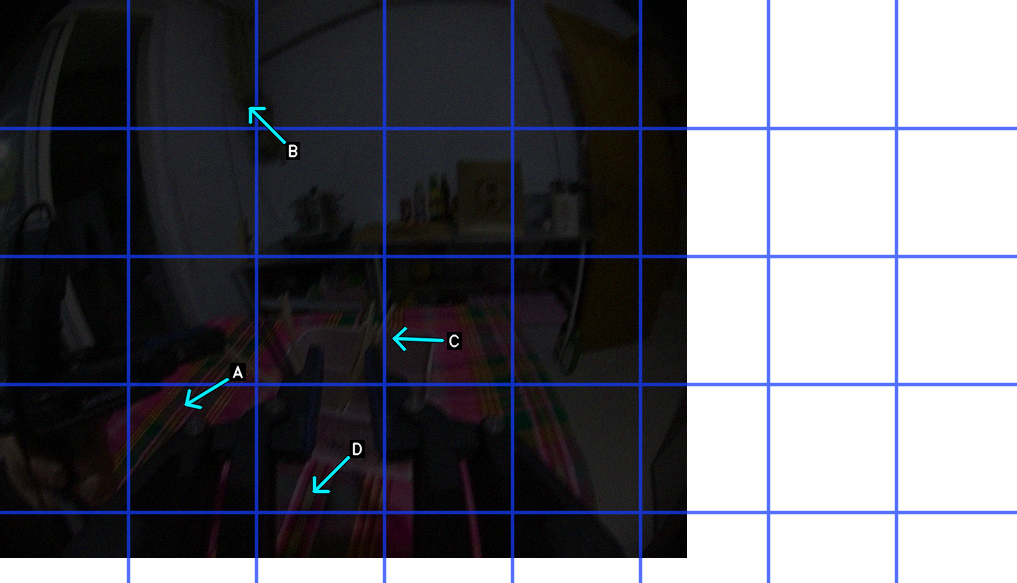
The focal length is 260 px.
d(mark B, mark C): 1701 mm.
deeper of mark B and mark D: Mark B.
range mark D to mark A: 297 mm.
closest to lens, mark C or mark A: Mark C.
